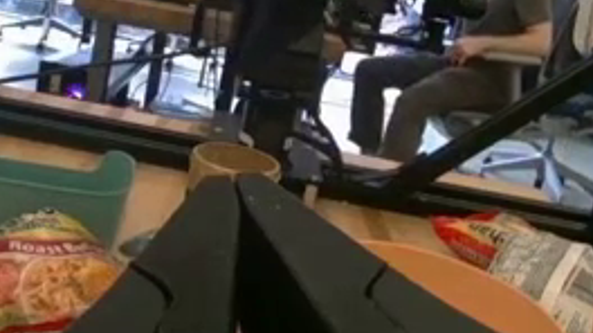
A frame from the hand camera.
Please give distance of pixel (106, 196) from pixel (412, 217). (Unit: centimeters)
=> They're about 36.6 centimeters apart.
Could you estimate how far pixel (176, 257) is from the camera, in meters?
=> Roughly 0.078 meters from the viewpoint.
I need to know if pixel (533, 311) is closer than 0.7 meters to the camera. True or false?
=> True
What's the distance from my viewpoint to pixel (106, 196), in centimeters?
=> Roughly 52.3 centimeters from the viewpoint.
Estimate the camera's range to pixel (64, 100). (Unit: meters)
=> That's 0.899 meters.
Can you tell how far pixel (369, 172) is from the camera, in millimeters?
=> Somewhere near 820 millimeters.
